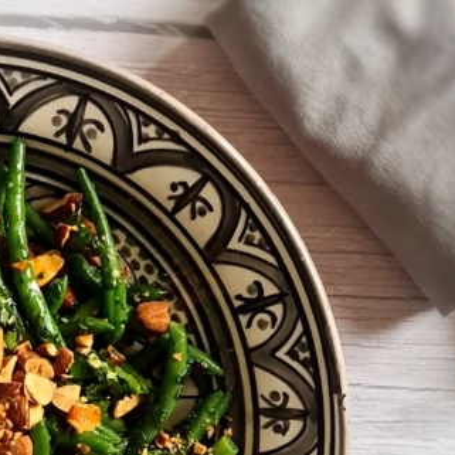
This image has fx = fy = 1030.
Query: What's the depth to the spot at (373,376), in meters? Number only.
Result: 0.434
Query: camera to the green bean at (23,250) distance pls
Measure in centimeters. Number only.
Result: 38.6
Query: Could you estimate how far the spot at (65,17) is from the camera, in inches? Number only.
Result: 17.3
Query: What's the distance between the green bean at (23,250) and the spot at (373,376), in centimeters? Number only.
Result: 16.0
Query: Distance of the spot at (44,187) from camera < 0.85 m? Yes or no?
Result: Yes
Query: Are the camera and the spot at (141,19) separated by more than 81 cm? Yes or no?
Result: No
